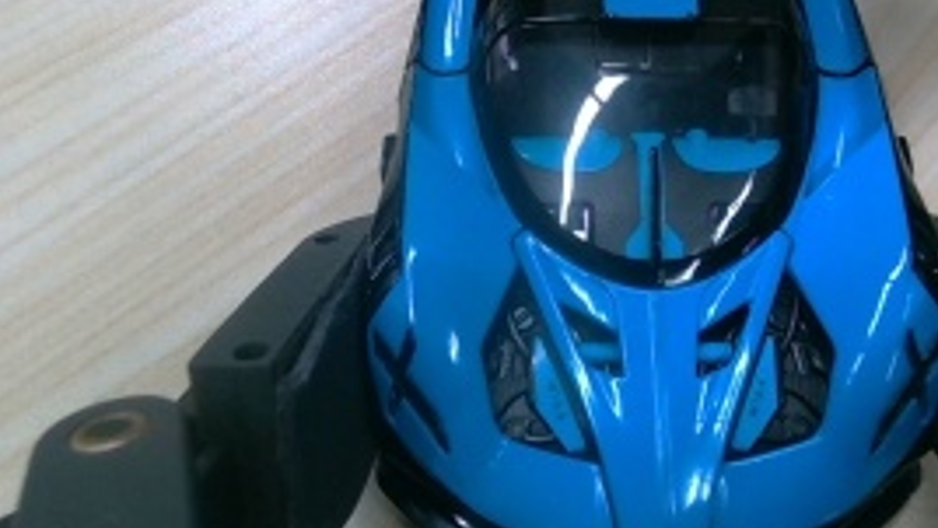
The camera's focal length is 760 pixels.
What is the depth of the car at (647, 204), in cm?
8.2
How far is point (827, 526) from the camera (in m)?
0.072
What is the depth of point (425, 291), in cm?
7.6
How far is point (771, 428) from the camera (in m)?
0.074
